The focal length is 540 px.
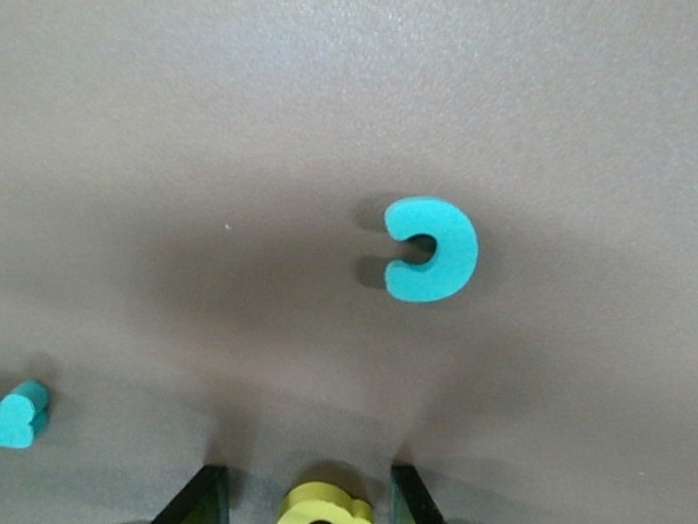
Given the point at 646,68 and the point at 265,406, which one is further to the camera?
the point at 265,406

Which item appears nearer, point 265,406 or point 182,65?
point 182,65

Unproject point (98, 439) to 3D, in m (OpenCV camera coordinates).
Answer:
(-0.070, 0.049, 0.144)

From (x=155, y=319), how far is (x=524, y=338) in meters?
0.096

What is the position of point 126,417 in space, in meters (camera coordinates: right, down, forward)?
(-0.061, 0.042, 0.143)

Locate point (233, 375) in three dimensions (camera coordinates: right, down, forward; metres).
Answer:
(-0.031, 0.030, 0.140)

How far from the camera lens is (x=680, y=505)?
153 mm

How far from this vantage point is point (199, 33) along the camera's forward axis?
0.119 m

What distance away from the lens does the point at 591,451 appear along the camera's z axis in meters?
0.148

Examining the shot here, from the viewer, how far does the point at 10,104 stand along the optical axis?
0.400 feet

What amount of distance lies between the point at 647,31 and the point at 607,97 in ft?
0.051

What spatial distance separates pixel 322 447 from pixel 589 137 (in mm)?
104

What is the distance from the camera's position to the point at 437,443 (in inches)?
5.76

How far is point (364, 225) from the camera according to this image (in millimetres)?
131

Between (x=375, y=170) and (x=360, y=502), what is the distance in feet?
0.304

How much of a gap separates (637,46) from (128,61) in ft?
0.373

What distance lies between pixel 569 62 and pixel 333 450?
11.3 centimetres

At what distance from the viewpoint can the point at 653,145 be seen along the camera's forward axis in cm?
12.7

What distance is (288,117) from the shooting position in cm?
12.4

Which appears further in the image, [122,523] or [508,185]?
[122,523]

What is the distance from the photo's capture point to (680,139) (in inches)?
4.99
